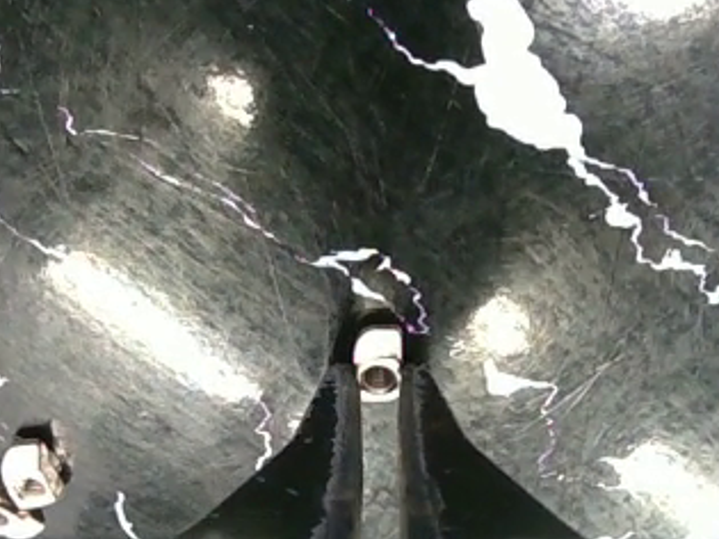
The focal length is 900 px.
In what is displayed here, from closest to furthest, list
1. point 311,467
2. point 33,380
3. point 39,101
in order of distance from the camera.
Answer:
point 311,467 → point 39,101 → point 33,380

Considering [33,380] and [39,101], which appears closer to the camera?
[39,101]

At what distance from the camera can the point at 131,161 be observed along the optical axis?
0.130m

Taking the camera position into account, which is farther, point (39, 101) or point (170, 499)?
point (170, 499)

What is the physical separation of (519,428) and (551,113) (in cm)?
5.9

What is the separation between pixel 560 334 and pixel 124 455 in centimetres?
8.0

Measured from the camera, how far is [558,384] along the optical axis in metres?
0.150

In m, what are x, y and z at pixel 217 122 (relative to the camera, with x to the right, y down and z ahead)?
(-0.020, -0.021, 0.127)

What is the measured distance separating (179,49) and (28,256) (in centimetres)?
4.3

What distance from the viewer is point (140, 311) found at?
14.4 centimetres

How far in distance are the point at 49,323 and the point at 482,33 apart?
83 millimetres

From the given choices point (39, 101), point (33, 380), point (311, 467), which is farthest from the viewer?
point (33, 380)

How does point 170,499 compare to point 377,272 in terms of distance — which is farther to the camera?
point 170,499

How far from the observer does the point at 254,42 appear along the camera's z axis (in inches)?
4.73

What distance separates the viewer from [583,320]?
0.142 m

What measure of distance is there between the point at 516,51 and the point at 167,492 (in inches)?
4.01

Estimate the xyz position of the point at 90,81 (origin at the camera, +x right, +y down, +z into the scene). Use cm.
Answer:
(-3.7, -2.6, 12.4)

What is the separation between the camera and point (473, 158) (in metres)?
0.128

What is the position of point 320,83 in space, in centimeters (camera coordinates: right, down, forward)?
(-0.5, -2.5, 12.3)

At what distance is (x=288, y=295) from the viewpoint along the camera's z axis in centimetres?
14.2

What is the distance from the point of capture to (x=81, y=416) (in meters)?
0.157

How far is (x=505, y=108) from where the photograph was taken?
0.405 feet
